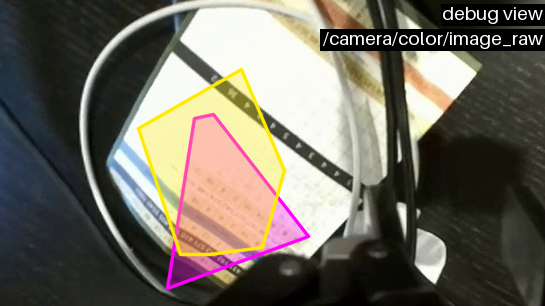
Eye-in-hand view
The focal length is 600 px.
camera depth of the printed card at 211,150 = 26 centimetres
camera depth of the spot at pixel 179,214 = 27 centimetres
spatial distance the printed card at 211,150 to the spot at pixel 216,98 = 2 centimetres
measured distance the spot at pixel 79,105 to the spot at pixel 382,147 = 14 centimetres
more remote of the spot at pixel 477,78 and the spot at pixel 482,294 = the spot at pixel 482,294
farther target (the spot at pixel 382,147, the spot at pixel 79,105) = the spot at pixel 79,105
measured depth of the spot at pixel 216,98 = 25 centimetres
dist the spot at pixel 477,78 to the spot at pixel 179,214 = 14 centimetres
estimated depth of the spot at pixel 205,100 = 25 centimetres
